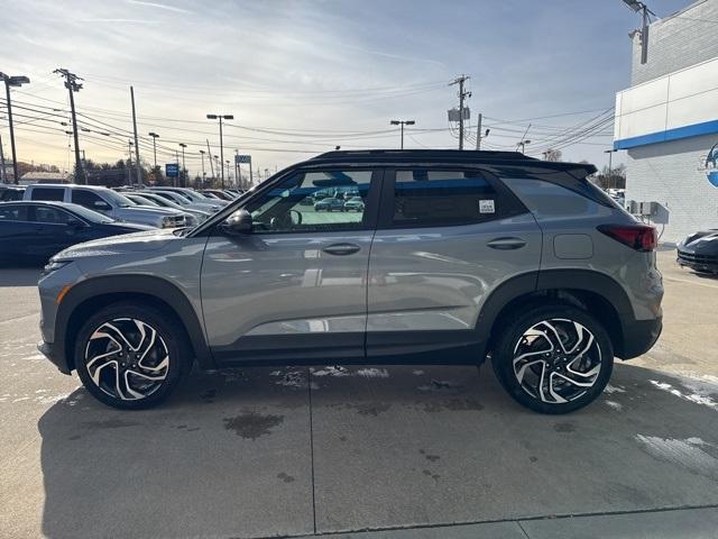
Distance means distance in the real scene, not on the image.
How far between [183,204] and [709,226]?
19.6 metres

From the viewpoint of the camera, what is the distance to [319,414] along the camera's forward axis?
143 inches

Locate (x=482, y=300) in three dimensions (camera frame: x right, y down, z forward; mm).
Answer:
(877, 218, 3488)

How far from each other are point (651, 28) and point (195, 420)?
64.1 feet

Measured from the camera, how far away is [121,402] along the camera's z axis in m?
3.65

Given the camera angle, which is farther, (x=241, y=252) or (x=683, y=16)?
(x=683, y=16)

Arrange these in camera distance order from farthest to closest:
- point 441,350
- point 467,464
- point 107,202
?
point 107,202, point 441,350, point 467,464

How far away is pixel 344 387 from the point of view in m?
4.15

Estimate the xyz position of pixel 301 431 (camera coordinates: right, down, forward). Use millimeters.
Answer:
(-397, 1114, 3391)

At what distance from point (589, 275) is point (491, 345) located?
846mm

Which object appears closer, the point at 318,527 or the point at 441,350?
the point at 318,527

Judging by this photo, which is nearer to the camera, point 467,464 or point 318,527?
point 318,527

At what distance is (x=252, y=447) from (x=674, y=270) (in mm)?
10856

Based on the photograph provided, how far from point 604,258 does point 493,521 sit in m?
1.96

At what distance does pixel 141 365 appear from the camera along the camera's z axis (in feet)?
11.9

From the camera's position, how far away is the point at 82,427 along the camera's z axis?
3465mm

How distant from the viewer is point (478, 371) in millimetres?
4516

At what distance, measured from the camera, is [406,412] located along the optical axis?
369 centimetres

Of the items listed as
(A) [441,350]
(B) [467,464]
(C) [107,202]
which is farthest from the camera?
(C) [107,202]

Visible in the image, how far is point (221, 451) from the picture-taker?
3.14m

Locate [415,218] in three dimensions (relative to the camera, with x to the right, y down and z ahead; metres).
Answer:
(0.41, -0.37, 3.53)

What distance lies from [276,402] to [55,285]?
5.97 ft

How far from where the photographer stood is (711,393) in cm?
405
